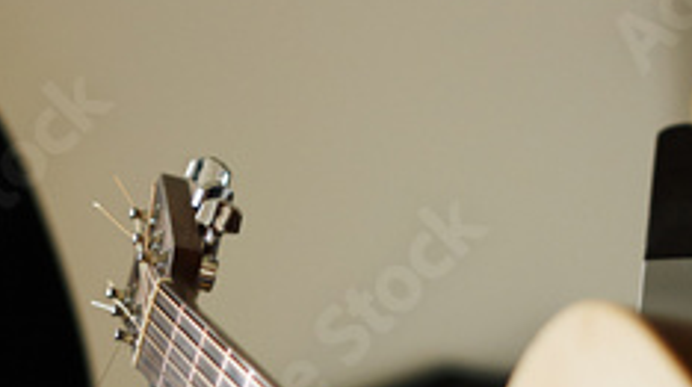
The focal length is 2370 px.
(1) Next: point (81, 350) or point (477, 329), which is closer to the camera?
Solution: point (477, 329)
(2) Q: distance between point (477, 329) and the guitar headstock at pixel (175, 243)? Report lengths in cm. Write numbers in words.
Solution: twenty-nine centimetres
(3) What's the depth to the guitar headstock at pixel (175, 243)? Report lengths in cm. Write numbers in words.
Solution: one hundred seventy-nine centimetres
